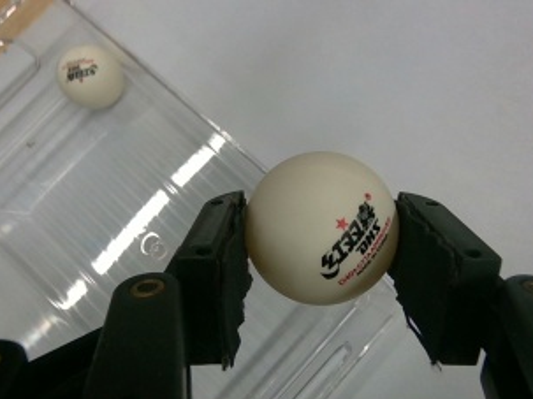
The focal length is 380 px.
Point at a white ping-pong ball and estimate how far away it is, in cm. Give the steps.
Pixel: (88, 69)
Edges: (69, 97), (112, 55)
Size in pixels = √((112 - 69)² + (97 - 55)²) = 60 px
Real size ≈ 3.8 cm
Distance = focal length × real size / size in pixels = 380 × 3.8 / 60 = 24.1 cm
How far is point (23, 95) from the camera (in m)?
0.274
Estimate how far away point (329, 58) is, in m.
0.273
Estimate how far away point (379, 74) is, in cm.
27.1
